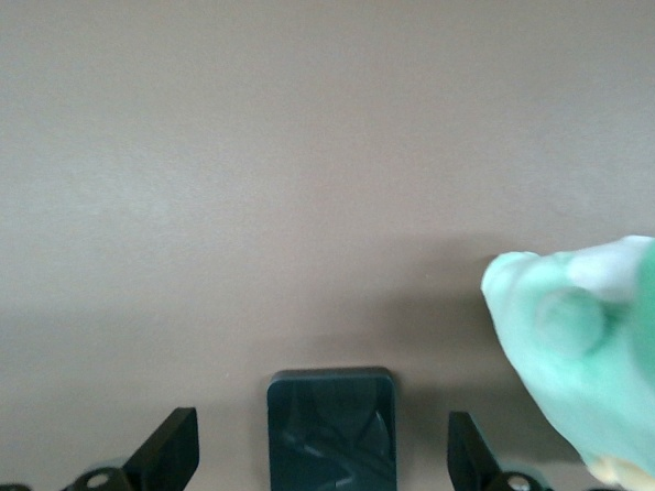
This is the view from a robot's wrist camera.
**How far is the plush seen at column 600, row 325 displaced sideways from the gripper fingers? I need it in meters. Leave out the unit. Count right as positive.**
0.096

